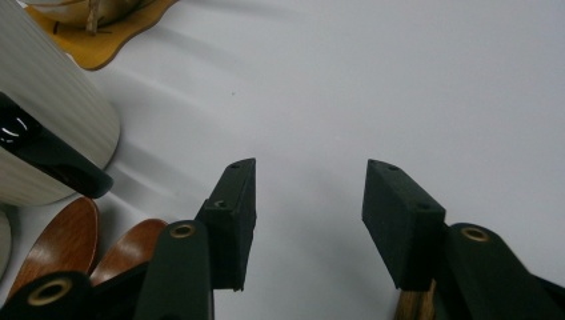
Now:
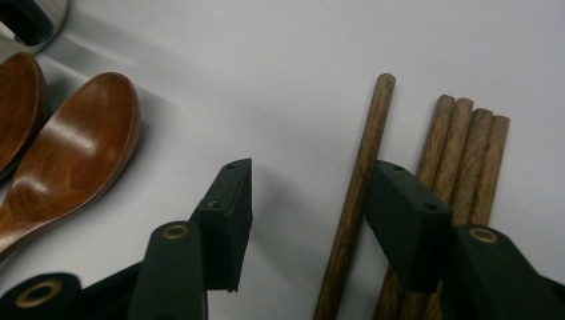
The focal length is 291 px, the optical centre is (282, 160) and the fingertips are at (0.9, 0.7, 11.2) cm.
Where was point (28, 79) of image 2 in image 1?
[88, 218]
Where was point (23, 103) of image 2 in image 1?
[81, 237]
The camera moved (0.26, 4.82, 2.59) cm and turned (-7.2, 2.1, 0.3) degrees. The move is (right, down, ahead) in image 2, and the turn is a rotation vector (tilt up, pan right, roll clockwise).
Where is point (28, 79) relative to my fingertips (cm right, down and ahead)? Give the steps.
Match in image 1: (88, 218)
Lens distortion: small
Corrected for the turn = (88, 218) rotated by (7.2, -2.1, -0.3) degrees = (76, 183)
Shift in y = 183 - 79 = 104 px
Pixels from centre = 183 - 160 = 23 px
Depth = (focal length × move down - pixels from centre × move ahead) / shift = (291 × 4.82 - 23 × 2.59) / 104 = (1402.62 - 59.57) / 104 = 1343.05 / 104 = 12.9 cm
Right of the camera = (x - centre x) × depth / focal length = (28 - 282) × 12.9 / 291 = -11.3 cm
Down from the camera = (y - centre y) × depth / focal length = (79 - 160) × 12.9 / 291 = -3.6 cm
From the fingertips = (right, down, depth) - fingertips = (-11.3, -3.6, 12.9) - (0.9, 0.7, 11.2) = (-12.2, -4.3, 1.7) cm
Between the fingers? no
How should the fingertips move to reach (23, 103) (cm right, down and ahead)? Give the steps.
Match in image 1: (81, 237)
Lens distortion: small
Corrected for the turn = (81, 237) rotated by (7.2, -2.1, -0.3) degrees = (71, 201)
Shift in y = 201 - 103 = 98 px
Pixels from centre = 201 - 160 = 41 px
Depth = (focal length × move down - pixels from centre × move ahead) / shift = (291 × 4.82 - 41 × 2.59) / 98 = (1402.62 - 106.19) / 98 = 1296.43 / 98 = 13.2 cm
Right of the camera ≈ -11.9 cm
Down from the camera ≈ -2.6 cm
From the fingertips = (right, down, depth) - fingertips = (-11.9, -2.6, 13.2) - (0.9, 0.7, 11.2) = (-12.8, -3.3, 2.0) cm
Between the fingers? no
